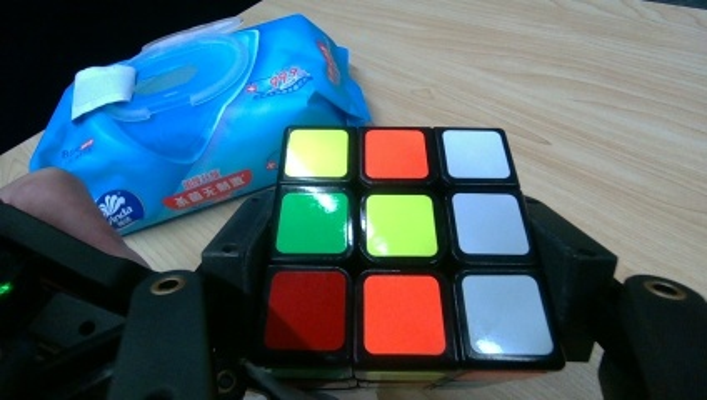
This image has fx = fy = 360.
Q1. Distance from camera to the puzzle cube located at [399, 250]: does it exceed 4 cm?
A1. yes

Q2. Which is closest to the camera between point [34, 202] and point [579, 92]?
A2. point [34, 202]

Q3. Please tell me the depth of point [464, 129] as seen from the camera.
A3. 9.9 cm

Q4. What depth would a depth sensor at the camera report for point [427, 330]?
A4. 7.3 cm

